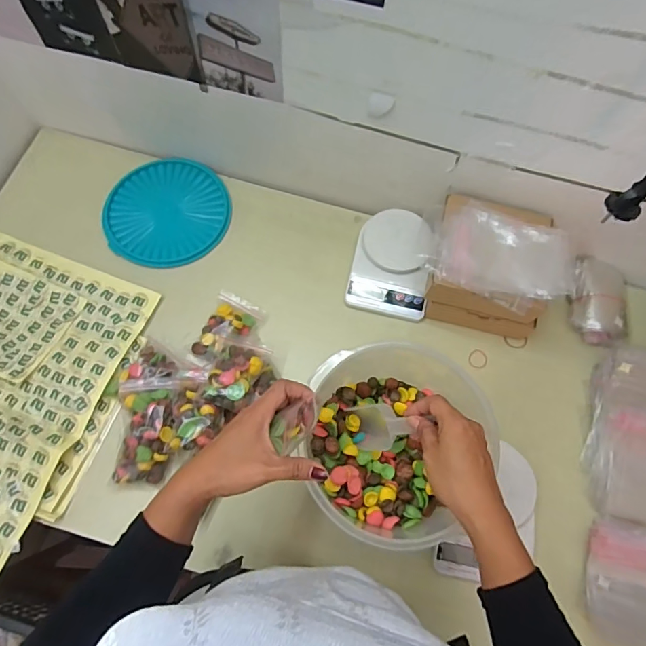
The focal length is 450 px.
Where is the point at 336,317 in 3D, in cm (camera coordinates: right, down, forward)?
(2.2, -0.8, 72.9)

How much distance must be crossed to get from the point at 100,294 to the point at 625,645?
863 mm

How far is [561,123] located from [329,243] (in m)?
0.371

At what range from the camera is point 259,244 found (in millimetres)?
755

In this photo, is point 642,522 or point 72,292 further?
point 72,292

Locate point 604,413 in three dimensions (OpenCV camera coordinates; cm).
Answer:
(40.0, 12.8, 63.3)

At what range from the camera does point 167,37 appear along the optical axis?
0.573 metres

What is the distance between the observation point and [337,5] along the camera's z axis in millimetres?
476

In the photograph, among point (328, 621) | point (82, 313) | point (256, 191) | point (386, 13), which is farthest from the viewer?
point (256, 191)

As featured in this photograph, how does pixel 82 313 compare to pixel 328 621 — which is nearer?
pixel 328 621

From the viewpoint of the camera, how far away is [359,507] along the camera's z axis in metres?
0.507

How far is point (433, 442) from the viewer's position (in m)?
0.439

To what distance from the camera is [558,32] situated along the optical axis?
0.434 meters

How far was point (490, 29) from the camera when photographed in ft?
1.485

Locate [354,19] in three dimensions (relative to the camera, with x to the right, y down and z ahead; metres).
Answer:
(0.034, -0.330, 0.485)

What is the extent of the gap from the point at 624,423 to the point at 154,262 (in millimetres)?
738

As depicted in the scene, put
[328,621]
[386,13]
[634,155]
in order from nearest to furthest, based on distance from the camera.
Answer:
[328,621] < [386,13] < [634,155]

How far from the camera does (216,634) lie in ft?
0.823

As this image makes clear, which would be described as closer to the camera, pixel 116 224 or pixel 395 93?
pixel 395 93

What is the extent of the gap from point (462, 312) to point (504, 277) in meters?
0.089

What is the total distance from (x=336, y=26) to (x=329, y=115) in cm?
12.3

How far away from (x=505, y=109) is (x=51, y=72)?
0.714m

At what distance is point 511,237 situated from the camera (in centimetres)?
62.9
